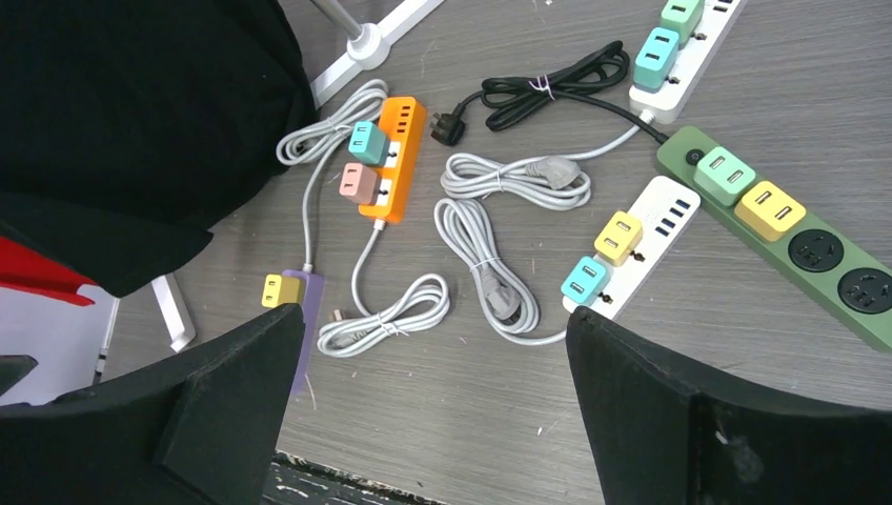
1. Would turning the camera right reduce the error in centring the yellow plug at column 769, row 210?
Yes.
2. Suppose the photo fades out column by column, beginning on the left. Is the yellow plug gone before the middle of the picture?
No.
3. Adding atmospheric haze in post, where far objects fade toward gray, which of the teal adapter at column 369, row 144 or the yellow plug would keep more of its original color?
The yellow plug.
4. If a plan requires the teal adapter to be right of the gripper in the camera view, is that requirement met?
No.
